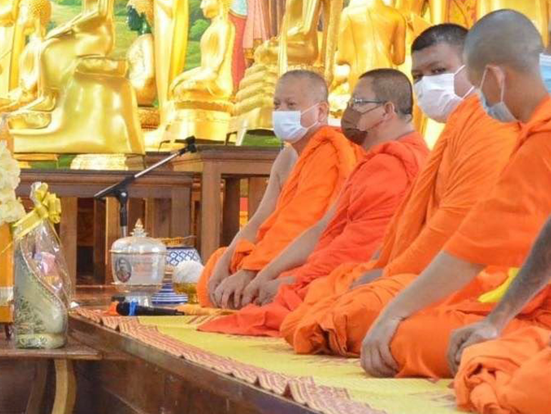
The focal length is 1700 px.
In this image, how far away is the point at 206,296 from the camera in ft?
20.4

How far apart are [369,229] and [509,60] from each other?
1.39m

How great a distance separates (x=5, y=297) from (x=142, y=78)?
20.0 feet

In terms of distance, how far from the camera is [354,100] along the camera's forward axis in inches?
202

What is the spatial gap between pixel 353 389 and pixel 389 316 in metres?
0.36

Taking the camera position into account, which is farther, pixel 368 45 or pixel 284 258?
pixel 368 45

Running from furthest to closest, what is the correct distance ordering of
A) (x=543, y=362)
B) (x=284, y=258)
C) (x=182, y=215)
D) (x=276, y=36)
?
(x=276, y=36) > (x=182, y=215) > (x=284, y=258) > (x=543, y=362)

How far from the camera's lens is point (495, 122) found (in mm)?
4079

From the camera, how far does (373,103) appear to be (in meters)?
5.09

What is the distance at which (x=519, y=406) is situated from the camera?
10.1 feet

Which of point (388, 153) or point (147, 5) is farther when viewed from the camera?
point (147, 5)

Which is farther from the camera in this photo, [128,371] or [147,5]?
[147,5]

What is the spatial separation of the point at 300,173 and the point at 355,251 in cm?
75

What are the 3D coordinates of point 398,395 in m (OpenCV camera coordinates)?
(0.24, 0.37, 3.36)

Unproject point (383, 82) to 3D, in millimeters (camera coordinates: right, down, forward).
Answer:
(323, -370, 5088)

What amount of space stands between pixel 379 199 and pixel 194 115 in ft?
17.1

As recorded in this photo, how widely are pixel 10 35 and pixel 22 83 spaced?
5.65 feet

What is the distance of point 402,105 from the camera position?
16.7 ft

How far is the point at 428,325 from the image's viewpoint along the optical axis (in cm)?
376

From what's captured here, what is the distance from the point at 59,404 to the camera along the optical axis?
16.3ft

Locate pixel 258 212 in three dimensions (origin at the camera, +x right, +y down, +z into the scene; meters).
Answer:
(-0.06, 0.02, 6.22)

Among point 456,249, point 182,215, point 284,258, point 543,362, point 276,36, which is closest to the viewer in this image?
point 543,362

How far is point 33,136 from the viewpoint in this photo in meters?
8.94
